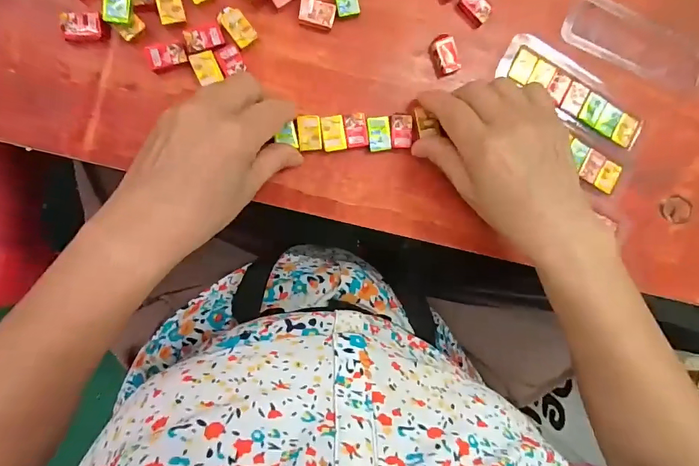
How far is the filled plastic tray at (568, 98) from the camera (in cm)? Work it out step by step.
Opposite edges: (506, 49), (639, 134)
True size ≈ 12.8 cm
Apparent size = √((639 - 506)² + (134 - 49)²) = 158 px
Focal length ≈ 400 px
Depth = focal length × true size / apparent size = 400 × 12.8 / 158 = 32.4 cm
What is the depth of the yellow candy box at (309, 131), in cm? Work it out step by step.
Opposite edges: (307, 115), (311, 151)
True size ≈ 2.7 cm
Apparent size = √((311 - 307)² + (151 - 115)²) = 36 px
Depth = focal length × true size / apparent size = 400 × 2.7 / 36 = 30.0 cm
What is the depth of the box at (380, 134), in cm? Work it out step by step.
Opposite edges: (377, 116), (380, 151)
True size ≈ 2.6 cm
Apparent size = √((380 - 377)² + (151 - 116)²) = 35 px
Depth = focal length × true size / apparent size = 400 × 2.6 / 35 = 29.7 cm
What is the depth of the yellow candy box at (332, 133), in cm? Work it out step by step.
Opposite edges: (330, 116), (336, 151)
True size ≈ 2.6 cm
Apparent size = √((336 - 330)² + (151 - 116)²) = 36 px
Depth = focal length × true size / apparent size = 400 × 2.6 / 36 = 28.9 cm
